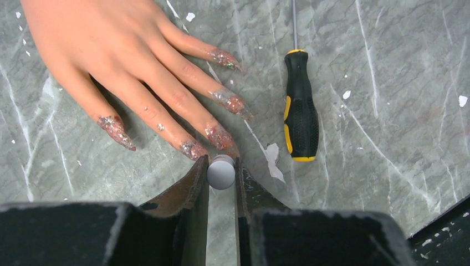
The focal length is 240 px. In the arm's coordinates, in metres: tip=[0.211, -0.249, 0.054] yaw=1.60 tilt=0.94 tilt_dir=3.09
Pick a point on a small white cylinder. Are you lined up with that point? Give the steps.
Small white cylinder: at (220, 171)
Where the gripper would land if lowered vertically: (224, 162)
Gap right in the picture: about -0.003 m
Gap up in the picture: about -0.003 m
Picture right, in the arm's axes = (cos(yaw), sin(yaw)) = (cos(1.60), sin(1.60)) = (-0.029, 1.000)
Picture up, in the arm's axes = (-sin(yaw), cos(yaw)) = (-1.000, -0.029)
Move = gap right * picture right + gap up * picture up = -0.003 * (-0.029, 1.000) + (-0.003) * (-1.000, -0.029) = (0.003, -0.003) m
Goal = tip + move = (0.211, -0.249) + (0.003, -0.003) = (0.214, -0.252) m
Length of the move = sqrt(0.003^2 + (-0.003)^2) = 0.004 m
Lined up (within 0.02 m)? 0.004 < 0.02, so yes
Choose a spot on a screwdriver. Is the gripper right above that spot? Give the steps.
Screwdriver: at (301, 116)
Where the gripper would land if lowered vertically: (224, 162)
Gap right in the picture: about 0.056 m
Gap up in the picture: about 0.032 m
Picture right, in the arm's axes = (cos(yaw), sin(yaw)) = (cos(1.60), sin(1.60)) = (-0.029, 1.000)
Picture up, in the arm's axes = (-sin(yaw), cos(yaw)) = (-1.000, -0.029)
Move = gap right * picture right + gap up * picture up = 0.056 * (-0.029, 1.000) + 0.032 * (-1.000, -0.029) = (-0.034, 0.055) m
Goal = tip + move = (0.211, -0.249) + (-0.034, 0.055) = (0.177, -0.194) m
Length of the move = sqrt((-0.034)^2 + 0.055^2) = 0.065 m
Lined up (within 0.02 m)? 0.065 >= 0.02, so no
